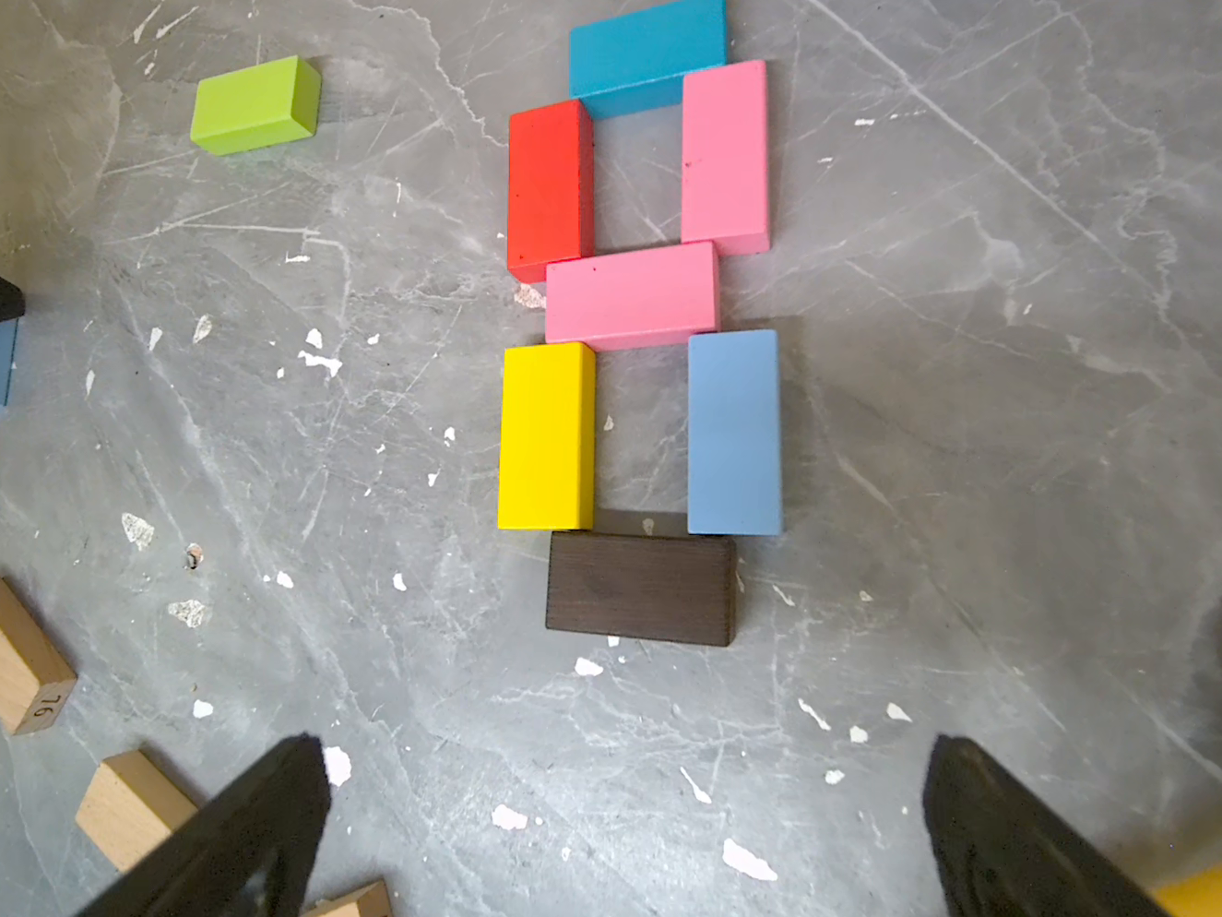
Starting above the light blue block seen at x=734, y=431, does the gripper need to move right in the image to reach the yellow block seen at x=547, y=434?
no

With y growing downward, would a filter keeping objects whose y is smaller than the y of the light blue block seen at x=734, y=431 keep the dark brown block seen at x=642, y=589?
no

